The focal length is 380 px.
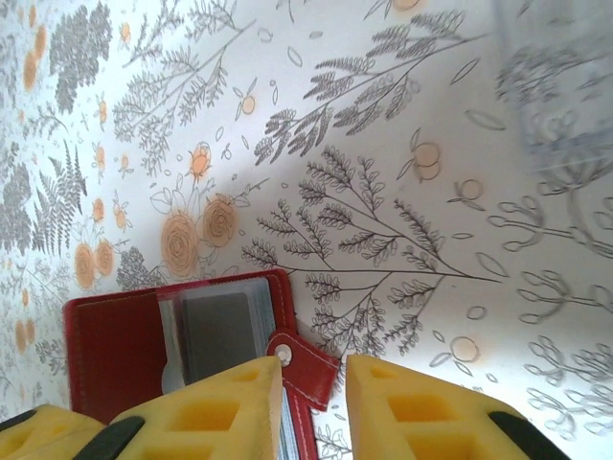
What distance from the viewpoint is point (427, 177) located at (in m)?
0.135

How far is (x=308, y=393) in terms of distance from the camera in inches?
6.37

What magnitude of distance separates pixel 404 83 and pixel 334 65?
0.114 ft

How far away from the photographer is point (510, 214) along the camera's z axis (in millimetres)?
118

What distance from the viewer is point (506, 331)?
120 mm

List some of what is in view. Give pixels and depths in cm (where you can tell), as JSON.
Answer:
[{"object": "floral-patterned tabletop", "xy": [383, 144], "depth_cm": 14.5}, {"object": "open red folding card holder", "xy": [110, 350]}]

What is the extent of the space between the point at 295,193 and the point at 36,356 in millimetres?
408

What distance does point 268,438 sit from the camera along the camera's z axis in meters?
0.070

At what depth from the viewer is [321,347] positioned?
0.547 ft

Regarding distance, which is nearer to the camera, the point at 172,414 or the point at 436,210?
the point at 172,414

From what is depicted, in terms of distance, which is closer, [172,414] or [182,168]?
[172,414]

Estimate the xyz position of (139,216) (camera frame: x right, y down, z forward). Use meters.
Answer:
(-0.119, -0.010, 0.262)

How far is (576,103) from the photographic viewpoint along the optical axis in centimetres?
10.7

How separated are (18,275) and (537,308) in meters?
0.532

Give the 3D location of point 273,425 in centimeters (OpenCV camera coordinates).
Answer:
(-0.7, 4.1, 7.8)

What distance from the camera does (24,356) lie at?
43.8 cm

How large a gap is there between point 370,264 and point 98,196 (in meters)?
0.251

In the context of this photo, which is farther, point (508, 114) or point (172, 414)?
point (508, 114)
